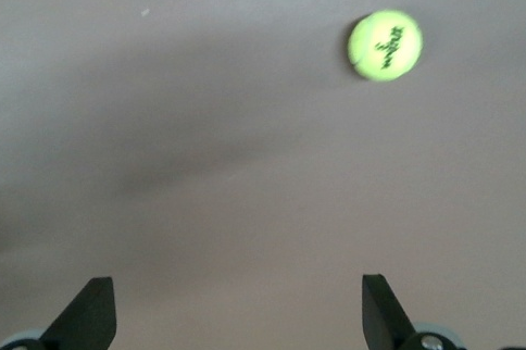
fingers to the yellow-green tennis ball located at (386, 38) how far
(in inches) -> Approximately 11.6 in.
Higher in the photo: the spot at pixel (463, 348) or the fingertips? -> The fingertips.
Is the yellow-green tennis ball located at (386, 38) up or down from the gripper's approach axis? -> Up.
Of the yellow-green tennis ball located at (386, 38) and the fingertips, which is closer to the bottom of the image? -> The fingertips.
